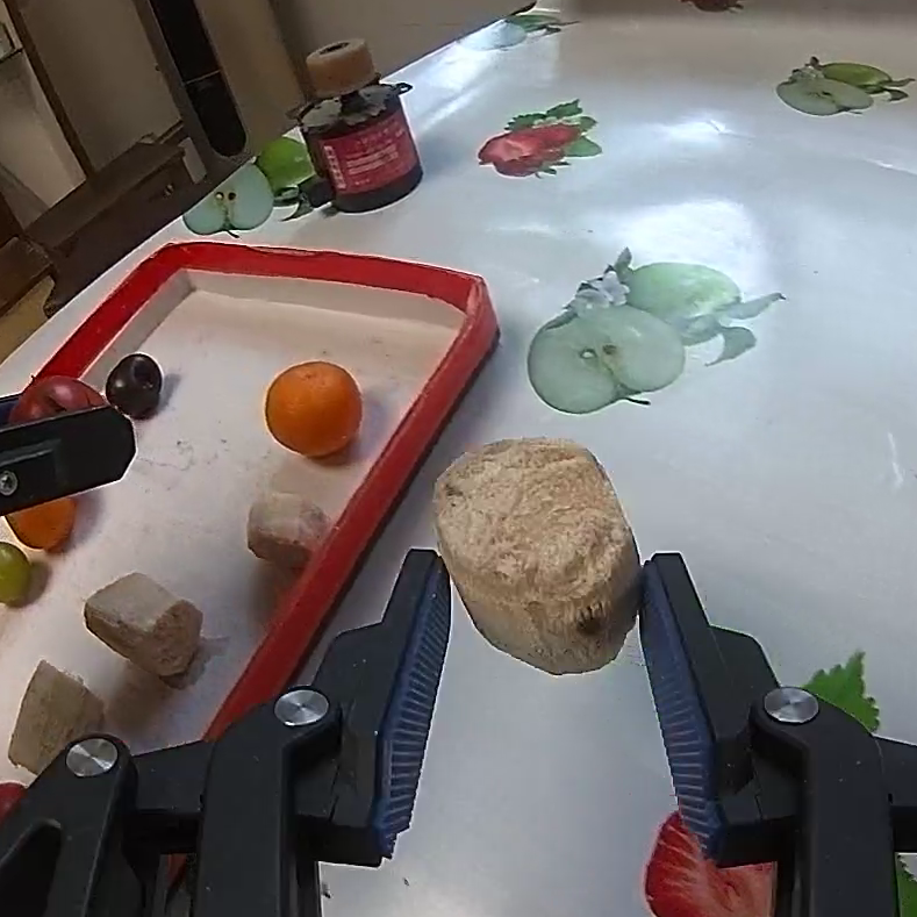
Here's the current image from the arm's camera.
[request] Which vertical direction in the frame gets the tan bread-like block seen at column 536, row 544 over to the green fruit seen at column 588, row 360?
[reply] Up.
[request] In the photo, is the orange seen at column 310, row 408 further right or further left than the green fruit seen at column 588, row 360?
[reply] Left.
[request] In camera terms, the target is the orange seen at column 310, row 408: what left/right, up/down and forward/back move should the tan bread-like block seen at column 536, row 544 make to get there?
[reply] Left 77 mm, up 17 mm and forward 124 mm.
